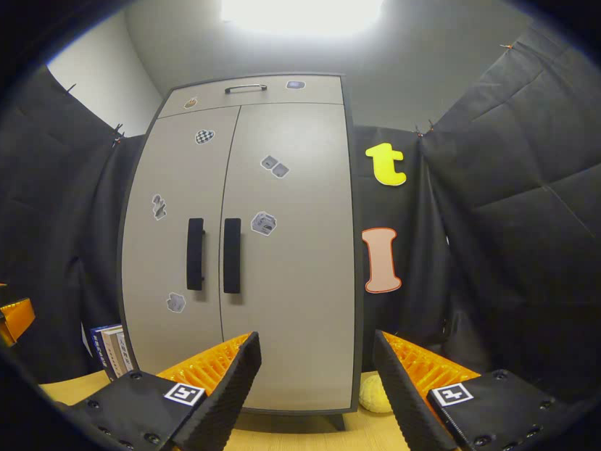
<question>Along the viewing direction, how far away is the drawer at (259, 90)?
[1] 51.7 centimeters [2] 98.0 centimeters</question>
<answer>1</answer>
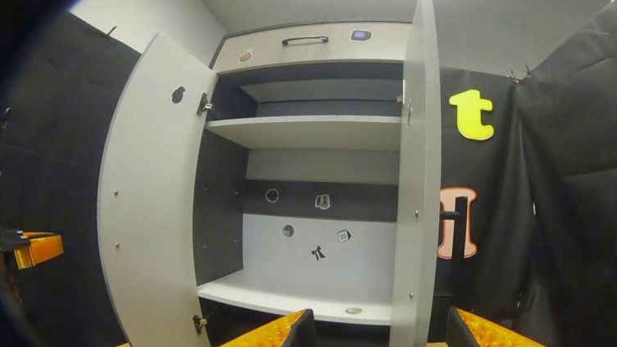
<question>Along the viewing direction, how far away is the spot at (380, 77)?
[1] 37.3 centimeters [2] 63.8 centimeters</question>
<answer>2</answer>
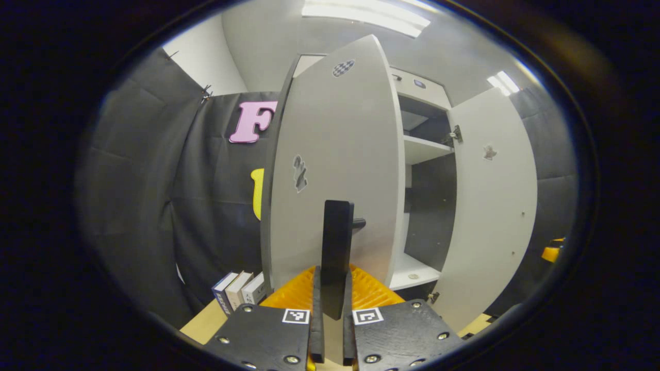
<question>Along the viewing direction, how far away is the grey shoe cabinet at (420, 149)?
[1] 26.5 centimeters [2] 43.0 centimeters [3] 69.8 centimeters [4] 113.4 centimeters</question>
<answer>1</answer>
